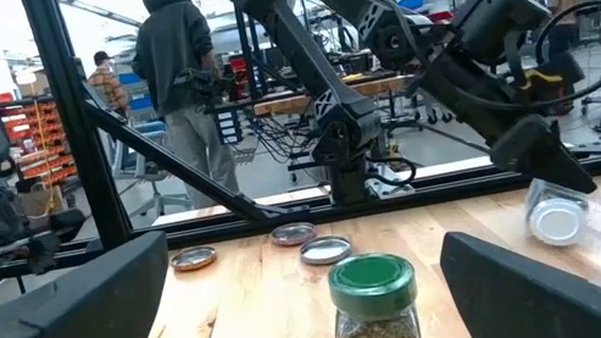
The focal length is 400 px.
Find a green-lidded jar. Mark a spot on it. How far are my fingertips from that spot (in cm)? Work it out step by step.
Where the fingertips would meet: pixel (306, 252), depth ≈ 10.9 cm
Green-lidded jar: pixel (372, 278), depth ≈ 20.1 cm
Forward = object depth − fingertip depth = 20.1 − 10.9 = 9.2 cm
Right of the fingertips ≈ 4.2 cm
Down from the fingertips ≈ 2.9 cm
Total distance = √(forward² + right² + down²) = √(9.2² + 4.2² + 2.9²) = 10.5 cm
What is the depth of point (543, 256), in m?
0.376
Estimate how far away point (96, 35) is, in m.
4.311
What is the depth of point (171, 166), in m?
0.564
